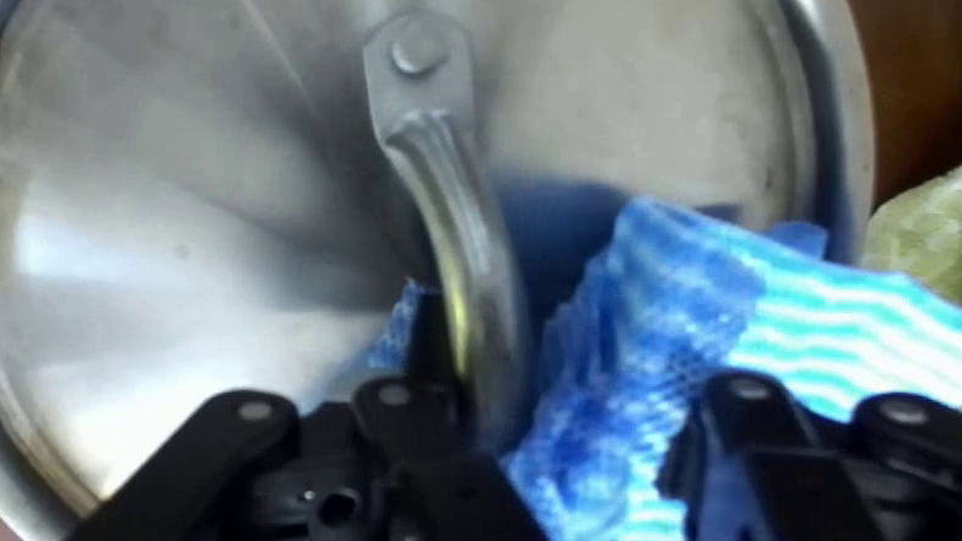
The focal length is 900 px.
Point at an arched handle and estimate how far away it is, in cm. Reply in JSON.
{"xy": [419, 47], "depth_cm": 15.3}
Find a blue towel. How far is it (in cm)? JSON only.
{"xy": [702, 298], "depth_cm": 14.3}
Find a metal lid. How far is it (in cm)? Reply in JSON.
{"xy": [190, 253], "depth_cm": 16.7}
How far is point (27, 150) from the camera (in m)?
0.16
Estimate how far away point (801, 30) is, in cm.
16.7
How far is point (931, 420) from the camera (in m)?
0.12
